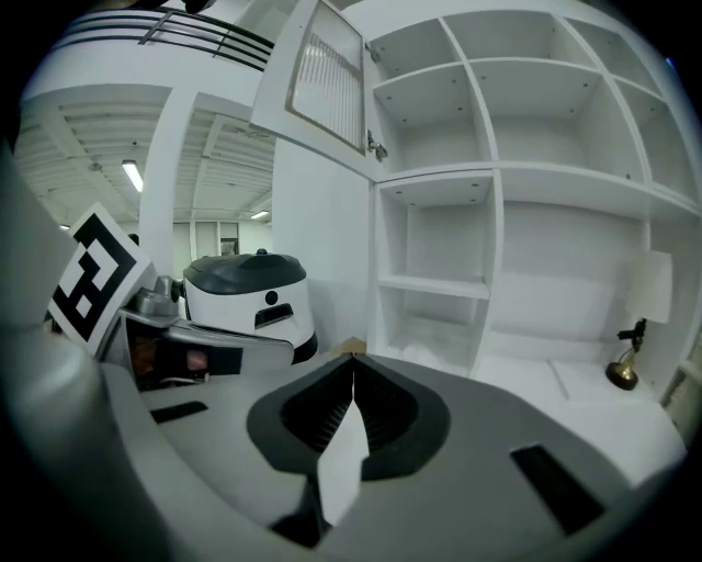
Seen from the camera, the spot at pixel (348, 124) lies at a depth of 28 centimetres.
The spot at pixel (431, 132) has a depth from the camera of 47 centimetres.
The picture puts the spot at pixel (437, 211) at a depth of 52 centimetres.
The camera sees the spot at pixel (436, 307) at a depth of 59 centimetres.
